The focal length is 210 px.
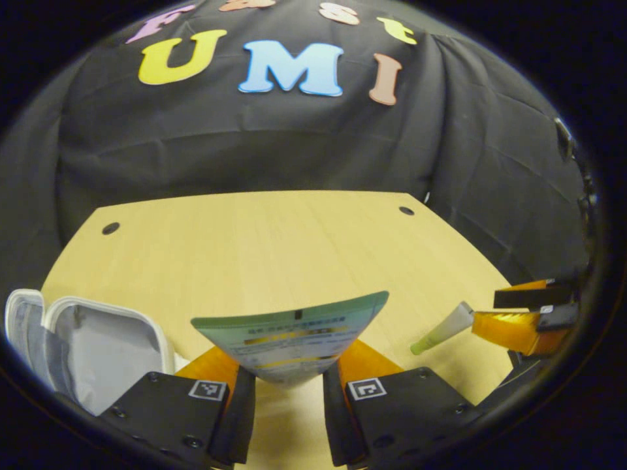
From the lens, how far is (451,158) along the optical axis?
0.86 meters

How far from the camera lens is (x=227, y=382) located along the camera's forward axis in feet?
0.22

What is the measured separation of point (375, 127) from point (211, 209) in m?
0.86

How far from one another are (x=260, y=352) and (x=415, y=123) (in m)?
1.26

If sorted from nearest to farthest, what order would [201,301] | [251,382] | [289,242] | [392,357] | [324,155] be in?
1. [251,382]
2. [392,357]
3. [201,301]
4. [289,242]
5. [324,155]

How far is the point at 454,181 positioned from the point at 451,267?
69.1 centimetres

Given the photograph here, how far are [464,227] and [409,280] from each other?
0.71m

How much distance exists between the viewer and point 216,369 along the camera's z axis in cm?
7.8

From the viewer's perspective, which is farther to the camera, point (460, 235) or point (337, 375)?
point (460, 235)

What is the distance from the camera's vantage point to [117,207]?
1.495 ft

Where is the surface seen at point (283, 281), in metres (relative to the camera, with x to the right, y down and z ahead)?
(-0.053, 0.095, 0.363)

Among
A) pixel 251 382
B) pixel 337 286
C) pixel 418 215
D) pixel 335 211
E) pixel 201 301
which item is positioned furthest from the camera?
pixel 418 215

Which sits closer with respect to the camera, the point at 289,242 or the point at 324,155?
the point at 289,242

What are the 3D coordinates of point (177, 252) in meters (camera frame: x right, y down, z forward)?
(-0.283, 0.043, 0.367)

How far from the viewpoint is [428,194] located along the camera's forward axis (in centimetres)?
110.4

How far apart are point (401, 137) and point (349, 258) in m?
0.91

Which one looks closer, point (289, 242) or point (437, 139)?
point (289, 242)

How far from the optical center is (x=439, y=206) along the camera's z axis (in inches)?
38.98

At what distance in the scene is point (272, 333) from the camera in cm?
5.9

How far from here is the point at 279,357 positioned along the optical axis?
7.2 centimetres

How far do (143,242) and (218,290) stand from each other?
0.838 ft

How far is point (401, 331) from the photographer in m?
0.29

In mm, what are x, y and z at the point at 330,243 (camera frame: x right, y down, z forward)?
(41, 22, 482)
